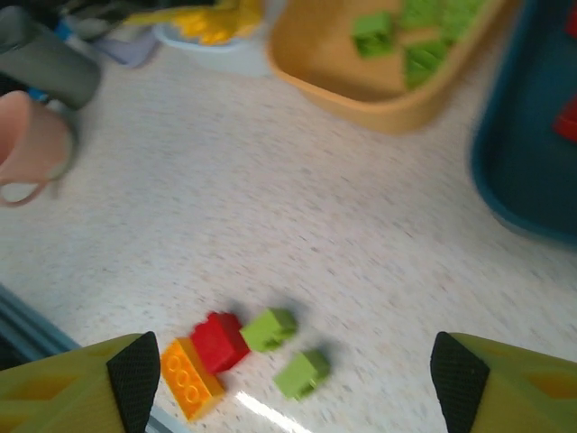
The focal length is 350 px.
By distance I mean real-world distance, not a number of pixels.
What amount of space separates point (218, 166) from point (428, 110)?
214mm

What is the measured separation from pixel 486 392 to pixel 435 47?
0.919 feet

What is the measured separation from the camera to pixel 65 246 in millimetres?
452

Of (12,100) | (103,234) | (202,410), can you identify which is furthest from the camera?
(12,100)

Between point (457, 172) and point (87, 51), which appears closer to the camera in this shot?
point (457, 172)

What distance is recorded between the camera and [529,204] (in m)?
0.241

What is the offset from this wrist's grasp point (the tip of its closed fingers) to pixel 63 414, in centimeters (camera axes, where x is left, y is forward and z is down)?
(3.9, -3.6, -0.3)

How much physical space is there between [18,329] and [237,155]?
0.374m

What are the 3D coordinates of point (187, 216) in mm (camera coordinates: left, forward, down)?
(108, 375, -3)

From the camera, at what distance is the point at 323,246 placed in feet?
0.988

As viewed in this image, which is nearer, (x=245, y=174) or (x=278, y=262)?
(x=278, y=262)

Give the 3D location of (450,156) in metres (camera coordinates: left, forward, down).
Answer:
(-0.126, 0.275, -0.050)

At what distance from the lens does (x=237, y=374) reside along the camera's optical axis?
0.305m

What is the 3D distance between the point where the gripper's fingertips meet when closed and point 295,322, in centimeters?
20.7

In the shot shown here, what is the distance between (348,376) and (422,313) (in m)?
0.073

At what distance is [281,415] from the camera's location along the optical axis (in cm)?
27.9

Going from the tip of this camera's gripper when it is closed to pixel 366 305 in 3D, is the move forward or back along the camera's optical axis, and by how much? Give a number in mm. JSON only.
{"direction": "forward", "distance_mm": 181}

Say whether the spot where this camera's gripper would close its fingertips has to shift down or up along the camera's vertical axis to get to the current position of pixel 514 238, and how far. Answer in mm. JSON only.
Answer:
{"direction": "up", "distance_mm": 22}

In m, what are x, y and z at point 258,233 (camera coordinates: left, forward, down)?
(0.030, 0.332, 0.012)

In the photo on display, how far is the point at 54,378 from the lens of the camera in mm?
69

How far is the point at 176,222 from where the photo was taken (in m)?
0.380

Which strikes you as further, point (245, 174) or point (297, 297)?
point (245, 174)

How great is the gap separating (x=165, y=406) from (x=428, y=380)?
0.238 meters

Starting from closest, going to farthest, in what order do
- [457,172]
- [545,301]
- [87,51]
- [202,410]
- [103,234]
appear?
[545,301], [457,172], [202,410], [103,234], [87,51]

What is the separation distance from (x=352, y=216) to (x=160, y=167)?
0.797ft

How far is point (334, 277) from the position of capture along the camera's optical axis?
290mm

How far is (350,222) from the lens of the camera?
0.296 m
